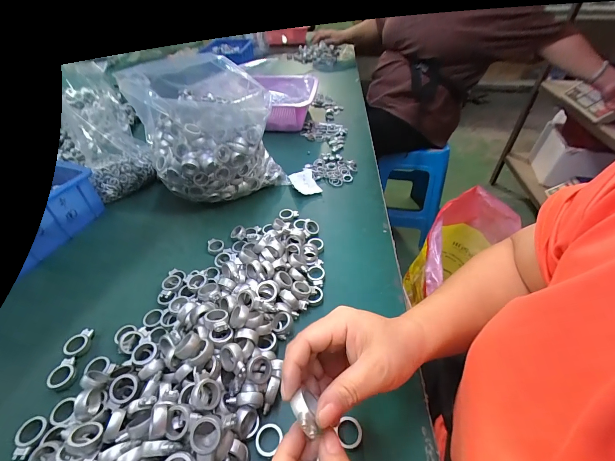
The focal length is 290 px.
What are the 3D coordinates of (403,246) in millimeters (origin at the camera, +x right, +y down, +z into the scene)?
(483, 81, 1446)

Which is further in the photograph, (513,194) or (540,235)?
(513,194)

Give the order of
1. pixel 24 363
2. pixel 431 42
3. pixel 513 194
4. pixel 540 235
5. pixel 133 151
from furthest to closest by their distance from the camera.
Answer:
pixel 513 194 → pixel 431 42 → pixel 133 151 → pixel 24 363 → pixel 540 235

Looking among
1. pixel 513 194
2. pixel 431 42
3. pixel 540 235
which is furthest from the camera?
pixel 513 194

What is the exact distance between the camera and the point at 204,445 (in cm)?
23.9

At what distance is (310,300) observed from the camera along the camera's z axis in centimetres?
37.7

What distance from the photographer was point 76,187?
485 mm

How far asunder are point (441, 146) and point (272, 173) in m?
0.758

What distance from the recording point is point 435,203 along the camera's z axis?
1222 millimetres

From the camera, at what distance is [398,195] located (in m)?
1.543

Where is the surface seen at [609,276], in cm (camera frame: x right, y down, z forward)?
(16.0, 2.4, 15.3)

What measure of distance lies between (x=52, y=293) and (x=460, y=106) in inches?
45.40

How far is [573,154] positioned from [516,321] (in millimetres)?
1339

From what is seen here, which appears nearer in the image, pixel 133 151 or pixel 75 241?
pixel 75 241

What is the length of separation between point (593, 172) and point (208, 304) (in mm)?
1519

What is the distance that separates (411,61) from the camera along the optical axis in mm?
783

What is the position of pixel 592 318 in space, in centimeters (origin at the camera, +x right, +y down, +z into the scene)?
(15.1, 4.6, 15.2)

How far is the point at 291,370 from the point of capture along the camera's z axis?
0.681 feet

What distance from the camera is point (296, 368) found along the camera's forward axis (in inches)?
8.21

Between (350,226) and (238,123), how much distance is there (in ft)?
0.840

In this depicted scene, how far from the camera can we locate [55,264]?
0.468 m

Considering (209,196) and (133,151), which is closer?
(209,196)

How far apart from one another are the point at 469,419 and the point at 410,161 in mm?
1001
